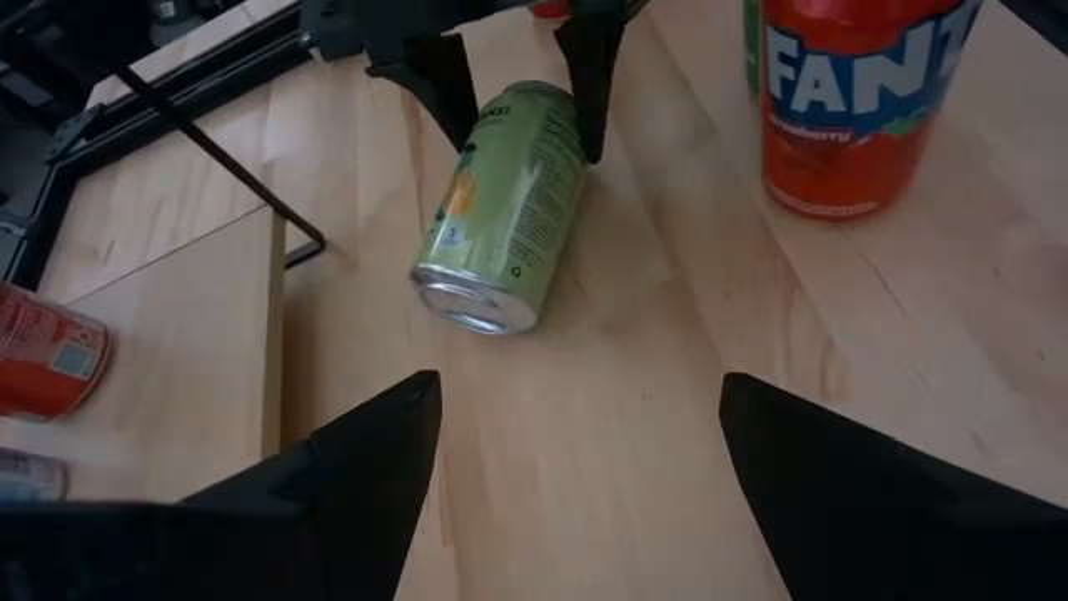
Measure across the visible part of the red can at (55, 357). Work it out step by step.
Real size ≈ 6.3 cm
Edge pixels: (55, 304), (55, 416)
Size in pixels = 416 − 304 = 112 px
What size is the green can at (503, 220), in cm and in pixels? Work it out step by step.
Real size ≈ 12.4 cm
Edge pixels: (462, 324), (557, 88)
Size in pixels = √((557 − 462)² + (324 − 88)²) = 254 px
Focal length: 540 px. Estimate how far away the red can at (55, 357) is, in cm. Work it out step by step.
Distance from the camera = focal length × real size ÷ size in pixels = 540 × 6.3 ÷ 112 = 30.4 cm
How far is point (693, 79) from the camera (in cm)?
32.2
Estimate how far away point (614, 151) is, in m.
0.317
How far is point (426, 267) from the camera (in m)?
0.237
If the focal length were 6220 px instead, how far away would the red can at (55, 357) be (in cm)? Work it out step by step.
Distance from the camera = focal length × real size ÷ size in pixels = 6220 × 6.3 ÷ 112 = 349.9 cm
